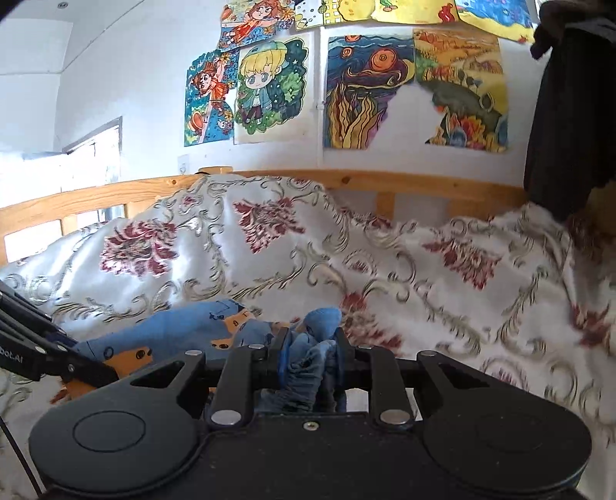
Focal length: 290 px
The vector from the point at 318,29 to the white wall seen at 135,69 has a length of 94.2 cm.
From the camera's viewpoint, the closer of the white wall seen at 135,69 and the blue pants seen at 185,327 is the blue pants.
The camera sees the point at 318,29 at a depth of 67.5 cm.
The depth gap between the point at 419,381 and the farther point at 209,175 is 62.2 cm.
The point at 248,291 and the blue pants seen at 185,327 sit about 26.1 cm from each other.
